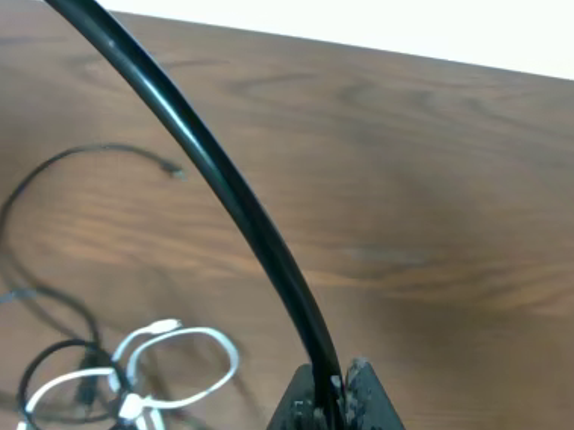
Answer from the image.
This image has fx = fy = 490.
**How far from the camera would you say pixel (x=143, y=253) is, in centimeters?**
I'd estimate 50.5 cm.

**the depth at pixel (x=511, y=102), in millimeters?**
The camera is 637 mm from pixel (x=511, y=102).

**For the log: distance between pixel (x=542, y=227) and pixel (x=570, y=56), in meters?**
Just about 0.256 m.

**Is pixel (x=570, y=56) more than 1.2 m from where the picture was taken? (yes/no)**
no

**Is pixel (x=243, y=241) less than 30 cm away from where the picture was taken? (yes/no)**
no

